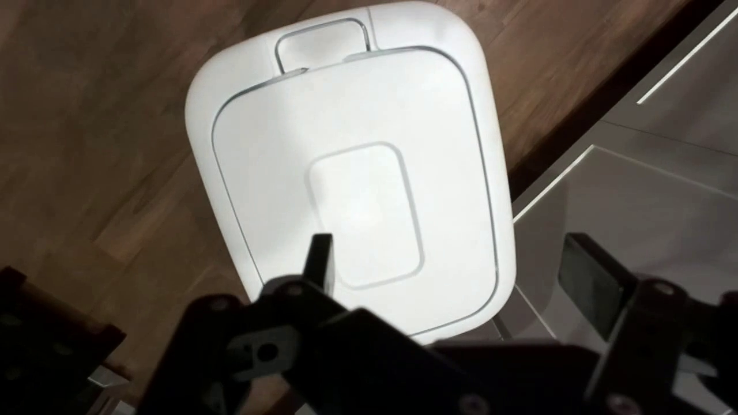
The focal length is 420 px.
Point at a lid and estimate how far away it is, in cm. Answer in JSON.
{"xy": [347, 142], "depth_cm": 42.3}
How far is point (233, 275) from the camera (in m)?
1.11
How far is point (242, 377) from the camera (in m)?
0.11
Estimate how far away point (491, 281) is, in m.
0.50
